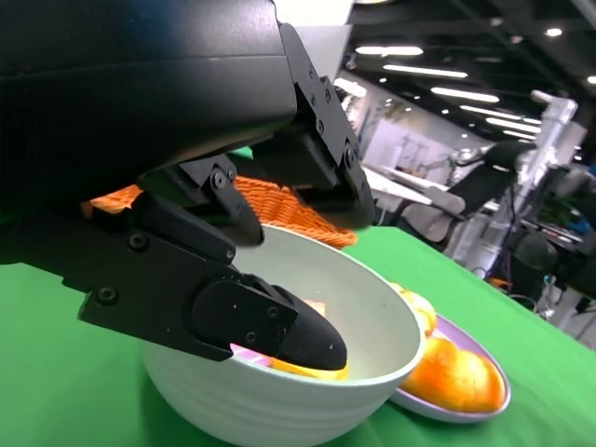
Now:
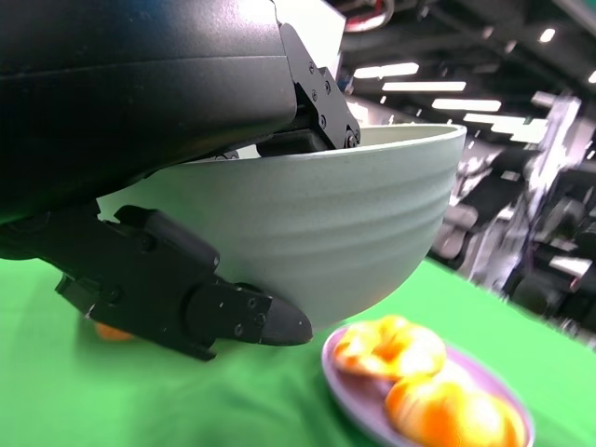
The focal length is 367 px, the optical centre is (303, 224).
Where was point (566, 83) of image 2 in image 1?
[565, 83]
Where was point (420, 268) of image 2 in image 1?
[410, 244]
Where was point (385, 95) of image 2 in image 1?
[385, 76]
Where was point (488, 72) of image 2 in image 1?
[491, 61]
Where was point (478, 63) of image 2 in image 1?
[482, 54]
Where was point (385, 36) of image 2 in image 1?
[392, 14]
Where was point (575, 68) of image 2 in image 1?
[577, 68]
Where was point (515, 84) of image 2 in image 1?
[515, 79]
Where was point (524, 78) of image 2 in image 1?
[525, 74]
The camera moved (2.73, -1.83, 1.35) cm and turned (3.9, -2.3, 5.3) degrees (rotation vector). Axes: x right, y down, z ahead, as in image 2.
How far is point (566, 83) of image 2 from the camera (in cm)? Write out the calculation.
Match in image 1: (565, 83)
Lens distortion: small
With the camera's turn undone = (565, 83) rotated by (-3.9, 2.3, -5.3) degrees = (567, 83)
Parallax in x = 567 - 566 = 1 px, too small to triangulate
Depth by eye: about 522.2 cm
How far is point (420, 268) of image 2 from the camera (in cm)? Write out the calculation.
Match in image 1: (410, 244)
Lens distortion: small
With the camera's turn undone = (410, 244) rotated by (-3.9, 2.3, -5.3) degrees = (429, 259)
Parallax in x = 429 - 420 = 9 px, too small to triangulate
Depth by eye: about 80.3 cm
